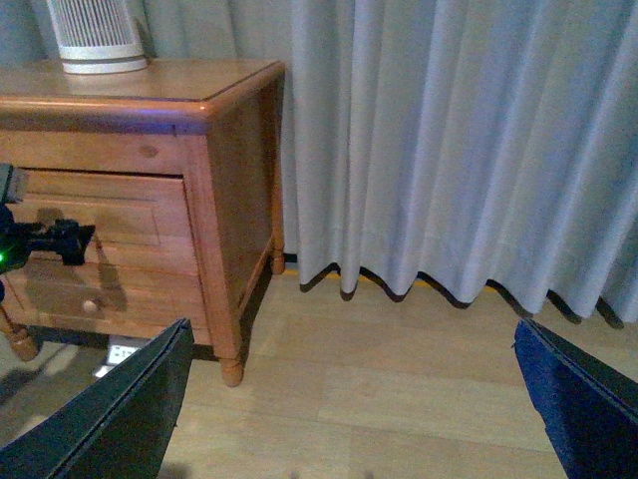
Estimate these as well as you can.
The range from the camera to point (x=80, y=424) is 65 mm.
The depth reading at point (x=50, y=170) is 526 mm.
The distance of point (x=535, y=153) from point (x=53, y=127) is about 805 mm.
